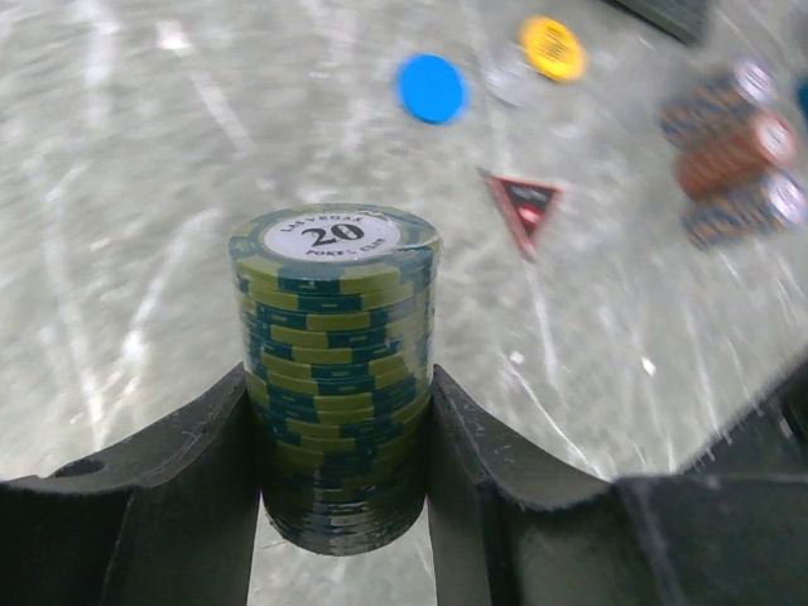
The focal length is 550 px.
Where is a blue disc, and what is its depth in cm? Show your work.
Pixel: (431, 85)
Opposite edges: (406, 63), (457, 114)
Apparent size = √((457 - 406)² + (114 - 63)²) = 72 px
Actual size ≈ 4.9 cm
Distance from the camera = focal length · actual size / apparent size = 550 · 4.9 / 72 = 37.4 cm
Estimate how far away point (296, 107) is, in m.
0.348
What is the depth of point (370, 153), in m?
0.358
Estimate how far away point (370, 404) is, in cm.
10.1
